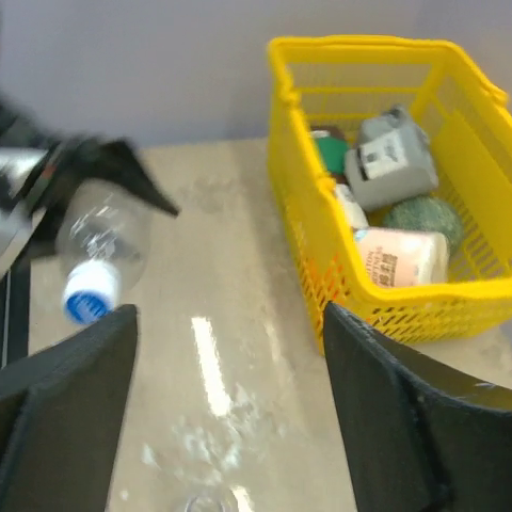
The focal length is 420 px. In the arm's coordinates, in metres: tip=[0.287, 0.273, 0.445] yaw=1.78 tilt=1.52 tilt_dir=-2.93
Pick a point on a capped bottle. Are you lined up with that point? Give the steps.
Capped bottle: at (104, 250)
Going straight down, the gripper lands at: (203, 496)
Error right in the image ≈ -0.074 m
Error up in the image ≈ 0.087 m
Image right, in the arm's axes = (cos(yaw), sin(yaw)) = (cos(1.78), sin(1.78)) = (-0.208, 0.978)
Image up, in the arm's axes = (-sin(yaw), cos(yaw)) = (-0.978, -0.208)
Move = error right · image right + error up · image up = -0.074 · (-0.208, 0.978) + 0.087 · (-0.978, -0.208) = (-0.070, -0.090) m
Goal = tip + move = (0.287, 0.273) + (-0.070, -0.090) = (0.217, 0.183) m
Length of the move = √((-0.070)² + (-0.090)²) = 0.114 m
Lined up (within 0.02 m)? 0.114 ≥ 0.02, so no
